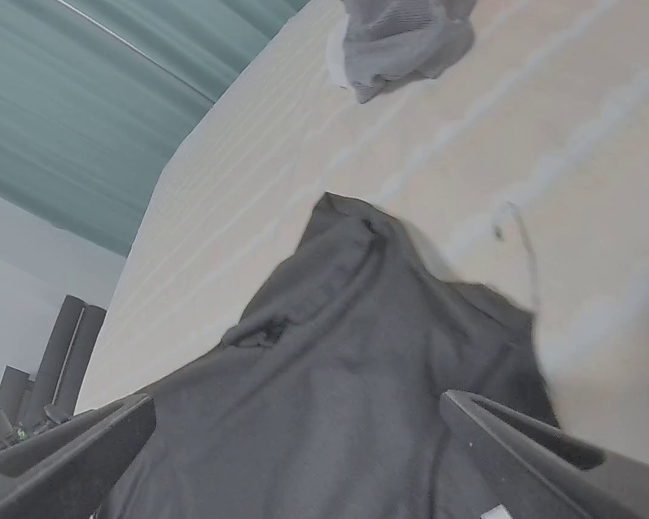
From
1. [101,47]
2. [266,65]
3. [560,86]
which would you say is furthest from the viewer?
[101,47]

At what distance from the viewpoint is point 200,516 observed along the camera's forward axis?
0.671 ft

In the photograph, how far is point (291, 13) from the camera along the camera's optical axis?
1.104 m

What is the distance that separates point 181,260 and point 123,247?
2.231m

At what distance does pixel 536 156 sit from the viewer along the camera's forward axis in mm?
158

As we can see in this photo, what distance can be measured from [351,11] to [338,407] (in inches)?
13.19

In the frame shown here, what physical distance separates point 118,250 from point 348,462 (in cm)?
273.1

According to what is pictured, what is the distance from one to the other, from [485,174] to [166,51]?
5.081ft

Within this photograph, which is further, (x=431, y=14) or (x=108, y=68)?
(x=108, y=68)

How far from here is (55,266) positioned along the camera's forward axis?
71.17 inches

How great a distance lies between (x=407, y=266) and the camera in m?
0.172

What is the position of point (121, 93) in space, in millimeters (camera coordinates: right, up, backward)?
(-1037, 858, -1290)

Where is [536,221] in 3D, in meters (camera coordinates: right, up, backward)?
(0.110, 0.019, -0.147)

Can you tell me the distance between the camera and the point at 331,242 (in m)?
0.219

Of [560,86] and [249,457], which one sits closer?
[560,86]

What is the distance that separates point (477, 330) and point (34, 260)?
8.563 feet

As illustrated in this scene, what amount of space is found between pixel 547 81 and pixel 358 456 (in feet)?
0.834

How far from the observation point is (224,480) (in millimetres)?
208

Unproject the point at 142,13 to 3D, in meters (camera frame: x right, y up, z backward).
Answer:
(-0.765, 1.069, -0.988)

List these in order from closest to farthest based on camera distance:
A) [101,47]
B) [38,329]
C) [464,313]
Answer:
[464,313], [101,47], [38,329]

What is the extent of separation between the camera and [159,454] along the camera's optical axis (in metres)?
0.281

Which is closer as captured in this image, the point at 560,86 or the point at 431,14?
the point at 560,86

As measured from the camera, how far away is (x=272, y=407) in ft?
0.688
